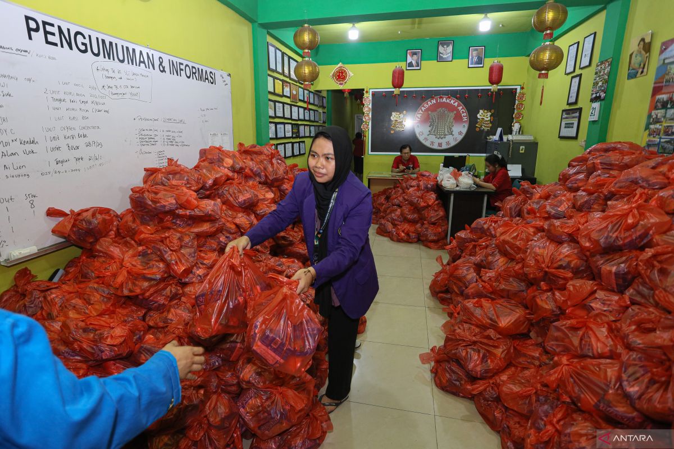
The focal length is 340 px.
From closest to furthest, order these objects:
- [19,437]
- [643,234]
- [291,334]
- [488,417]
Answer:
[19,437] → [291,334] → [643,234] → [488,417]

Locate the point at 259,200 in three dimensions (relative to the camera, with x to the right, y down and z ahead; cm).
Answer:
(-59, -18, 257)

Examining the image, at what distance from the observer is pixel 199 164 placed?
253 centimetres

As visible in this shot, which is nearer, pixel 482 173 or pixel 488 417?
pixel 488 417

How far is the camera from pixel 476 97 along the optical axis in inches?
265

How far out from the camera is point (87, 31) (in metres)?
2.07

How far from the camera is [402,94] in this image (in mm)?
7066

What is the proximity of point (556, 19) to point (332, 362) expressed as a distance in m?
3.55

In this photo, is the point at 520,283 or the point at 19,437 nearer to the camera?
the point at 19,437

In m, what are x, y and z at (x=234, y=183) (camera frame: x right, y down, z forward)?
(-0.75, -0.30, 2.47)

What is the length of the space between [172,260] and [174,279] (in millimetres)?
124

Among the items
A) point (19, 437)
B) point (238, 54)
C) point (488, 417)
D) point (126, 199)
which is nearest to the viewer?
point (19, 437)

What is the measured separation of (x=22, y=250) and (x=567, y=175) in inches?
138

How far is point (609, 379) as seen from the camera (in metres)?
1.34

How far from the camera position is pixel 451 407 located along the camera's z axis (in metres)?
2.00

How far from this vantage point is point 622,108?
3.49m

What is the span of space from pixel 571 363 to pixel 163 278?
6.64ft

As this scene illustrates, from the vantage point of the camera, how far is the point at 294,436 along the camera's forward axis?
5.36 ft

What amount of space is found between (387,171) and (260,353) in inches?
263

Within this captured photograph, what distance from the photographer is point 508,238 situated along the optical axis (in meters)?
2.33

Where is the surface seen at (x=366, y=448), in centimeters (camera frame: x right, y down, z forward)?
(15, 115, 173)

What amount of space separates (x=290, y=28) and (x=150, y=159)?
4.20 m

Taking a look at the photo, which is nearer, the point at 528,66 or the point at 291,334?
the point at 291,334
